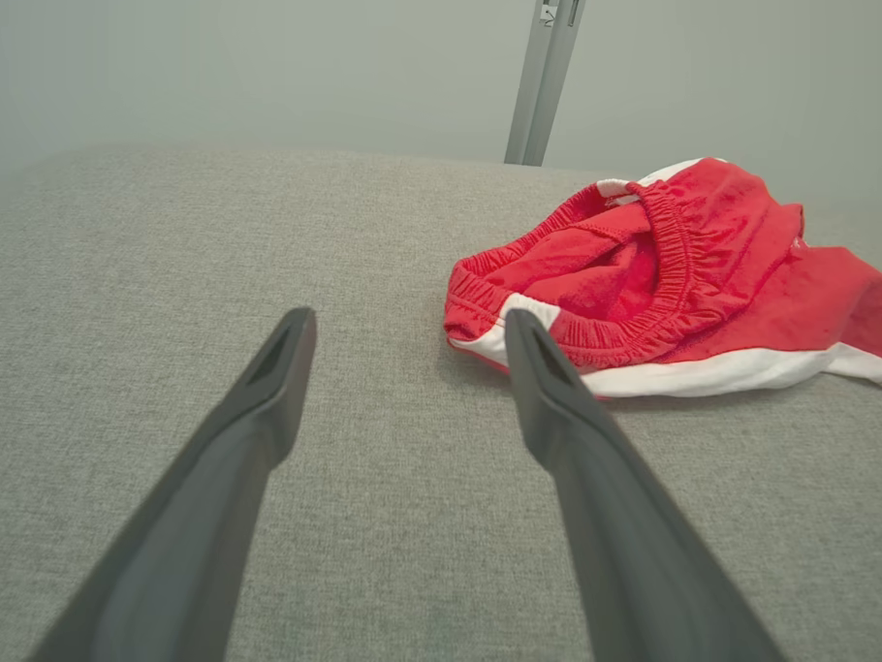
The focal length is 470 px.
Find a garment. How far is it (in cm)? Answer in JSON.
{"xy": [677, 287], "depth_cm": 26.0}
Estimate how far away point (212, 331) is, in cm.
24.4
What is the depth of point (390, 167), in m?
0.44
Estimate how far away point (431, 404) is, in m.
0.22
